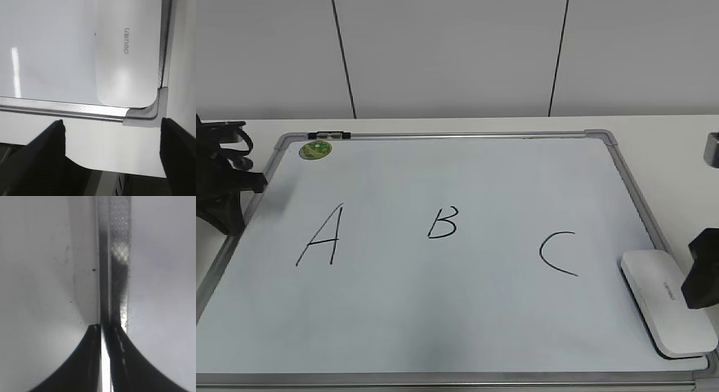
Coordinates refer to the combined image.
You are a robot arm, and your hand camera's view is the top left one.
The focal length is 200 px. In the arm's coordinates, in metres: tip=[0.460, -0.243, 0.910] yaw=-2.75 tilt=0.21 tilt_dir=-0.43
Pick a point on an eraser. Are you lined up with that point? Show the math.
Eraser: at (127, 61)
Spot straight below the gripper: (121, 93)
Error right in the picture ~ 0.005 m
Error up in the picture ~ 0.033 m
Picture right, in the arm's axes = (cos(yaw), sin(yaw)) = (cos(-2.75), sin(-2.75)) = (-0.924, -0.382)
Picture up, in the arm's axes = (-sin(yaw), cos(yaw)) = (0.382, -0.924)
Move = error right * picture right + error up * picture up = 0.005 * (-0.924, -0.382) + 0.033 * (0.382, -0.924) = (0.008, -0.032) m
Goal = tip + move = (0.460, -0.243) + (0.008, -0.032) = (0.468, -0.275) m
Length of the move = sqrt(0.008**2 + (-0.032)**2) = 0.033 m
Lined up (within 0.02 m)? 0.033 >= 0.02, so no
